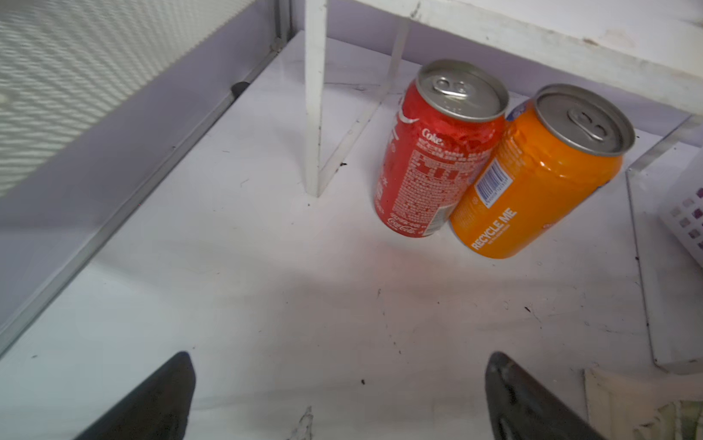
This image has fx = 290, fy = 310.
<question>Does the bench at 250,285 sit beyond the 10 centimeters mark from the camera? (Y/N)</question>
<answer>Y</answer>
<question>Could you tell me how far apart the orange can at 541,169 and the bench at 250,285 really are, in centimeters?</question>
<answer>19.9 centimeters</answer>
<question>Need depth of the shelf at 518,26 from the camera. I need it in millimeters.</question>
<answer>110 millimeters</answer>
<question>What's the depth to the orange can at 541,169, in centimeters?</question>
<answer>16.4 centimeters</answer>
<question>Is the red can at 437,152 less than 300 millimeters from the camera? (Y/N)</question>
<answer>Y</answer>
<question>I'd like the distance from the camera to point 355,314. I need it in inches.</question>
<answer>8.3 inches</answer>
